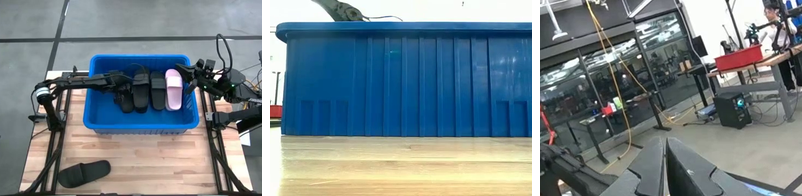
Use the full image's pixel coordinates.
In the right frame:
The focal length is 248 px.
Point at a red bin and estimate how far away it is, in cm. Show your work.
Location: (738, 57)
Opposite edges: (716, 66), (762, 52)
Span in the image = sqrt((762 - 716)**2 + (66 - 52)**2) = 48 px
Physical span ~ 70.7 cm
Depth = focal length * physical span / span in the image = 248 * 70.7 / 48 = 365.3 cm
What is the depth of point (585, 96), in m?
5.045
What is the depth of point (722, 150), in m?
3.166
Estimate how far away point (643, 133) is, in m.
5.276
